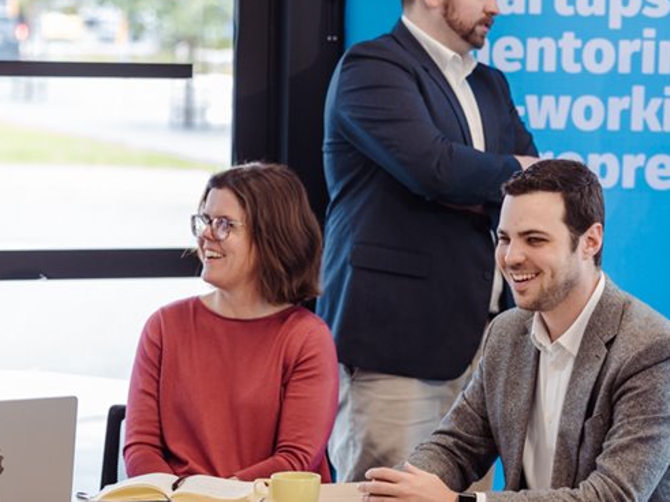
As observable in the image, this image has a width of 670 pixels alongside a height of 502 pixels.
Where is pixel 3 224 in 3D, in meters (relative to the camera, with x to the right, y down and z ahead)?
(-0.86, -0.07, 4.46)

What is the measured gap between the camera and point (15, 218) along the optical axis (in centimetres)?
447

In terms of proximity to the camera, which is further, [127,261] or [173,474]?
[127,261]

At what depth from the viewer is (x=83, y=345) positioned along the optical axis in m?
4.51

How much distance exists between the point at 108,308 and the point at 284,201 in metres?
1.00

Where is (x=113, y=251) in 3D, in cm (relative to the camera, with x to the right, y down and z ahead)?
(-58, 0, 453)

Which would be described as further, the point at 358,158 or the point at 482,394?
the point at 358,158

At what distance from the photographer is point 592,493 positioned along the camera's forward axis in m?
2.92

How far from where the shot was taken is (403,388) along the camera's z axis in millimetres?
4211

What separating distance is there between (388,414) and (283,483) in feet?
4.98

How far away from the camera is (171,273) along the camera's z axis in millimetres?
4588

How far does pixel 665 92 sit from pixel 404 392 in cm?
109

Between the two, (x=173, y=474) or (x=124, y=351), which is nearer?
(x=173, y=474)

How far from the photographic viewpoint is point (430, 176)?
4.02 metres

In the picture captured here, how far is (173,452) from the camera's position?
3534 millimetres

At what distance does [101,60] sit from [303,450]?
4.77ft

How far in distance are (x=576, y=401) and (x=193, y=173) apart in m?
1.78

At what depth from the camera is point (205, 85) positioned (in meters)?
4.58

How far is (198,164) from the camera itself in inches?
181

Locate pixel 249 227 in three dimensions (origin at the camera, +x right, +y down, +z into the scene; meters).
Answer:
(-0.18, -0.05, 3.67)

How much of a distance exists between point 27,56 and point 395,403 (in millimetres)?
1303
